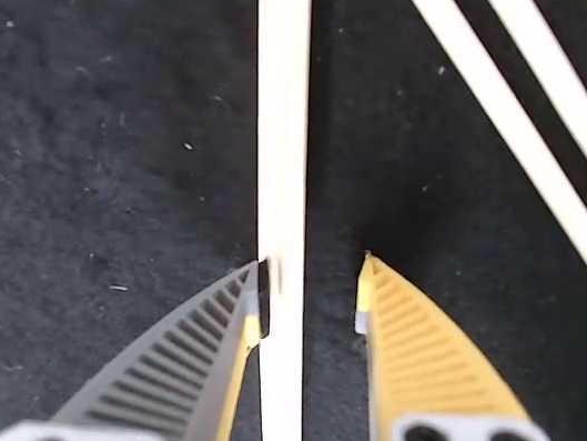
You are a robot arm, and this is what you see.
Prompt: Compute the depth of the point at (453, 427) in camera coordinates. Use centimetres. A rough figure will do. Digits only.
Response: 8

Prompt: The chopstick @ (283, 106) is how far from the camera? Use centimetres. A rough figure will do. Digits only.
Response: 12

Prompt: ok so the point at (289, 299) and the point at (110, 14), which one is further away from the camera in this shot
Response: point at (289, 299)

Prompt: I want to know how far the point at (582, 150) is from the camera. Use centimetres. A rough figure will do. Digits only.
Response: 12

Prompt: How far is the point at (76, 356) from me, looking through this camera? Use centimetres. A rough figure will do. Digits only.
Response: 16

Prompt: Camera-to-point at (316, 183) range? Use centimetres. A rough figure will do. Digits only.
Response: 13

